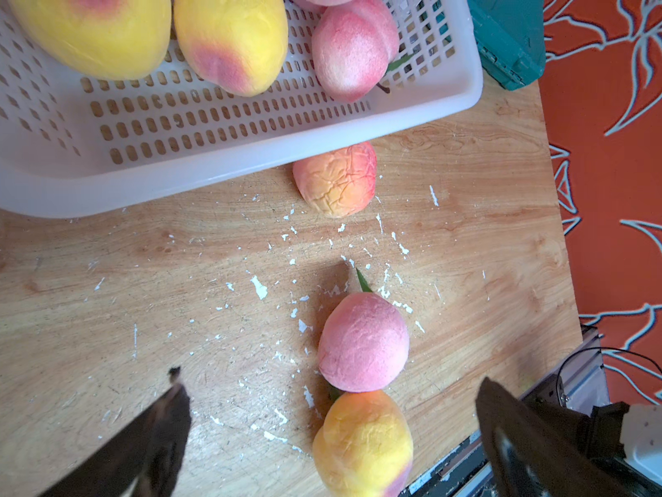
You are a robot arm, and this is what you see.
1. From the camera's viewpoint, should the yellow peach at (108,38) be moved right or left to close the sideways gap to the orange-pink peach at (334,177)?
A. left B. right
B
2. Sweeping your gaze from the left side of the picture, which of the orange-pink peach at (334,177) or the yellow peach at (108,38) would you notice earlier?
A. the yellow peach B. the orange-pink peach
A
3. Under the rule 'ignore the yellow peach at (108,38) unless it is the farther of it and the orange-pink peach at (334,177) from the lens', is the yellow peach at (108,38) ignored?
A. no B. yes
B
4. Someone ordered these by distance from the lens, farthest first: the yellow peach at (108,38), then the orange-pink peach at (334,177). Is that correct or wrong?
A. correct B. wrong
B
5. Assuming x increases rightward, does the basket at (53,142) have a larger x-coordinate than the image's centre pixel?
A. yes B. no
B
